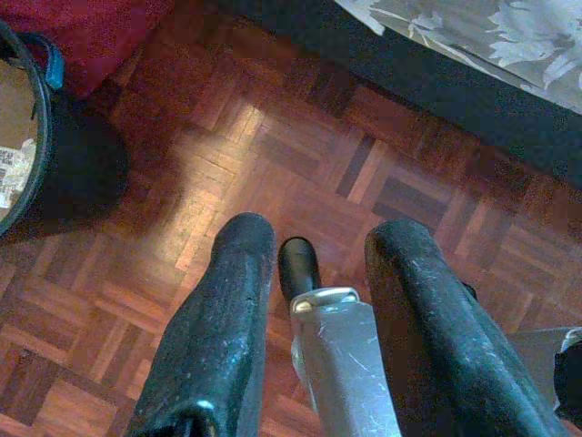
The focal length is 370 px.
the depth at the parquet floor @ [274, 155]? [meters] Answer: 0.662 m
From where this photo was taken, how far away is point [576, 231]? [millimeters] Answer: 682 mm
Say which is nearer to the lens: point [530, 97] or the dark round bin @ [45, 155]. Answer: the dark round bin @ [45, 155]
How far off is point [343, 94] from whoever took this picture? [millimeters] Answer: 662 mm
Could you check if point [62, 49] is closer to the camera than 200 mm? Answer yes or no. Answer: no
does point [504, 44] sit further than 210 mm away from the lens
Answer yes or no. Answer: yes
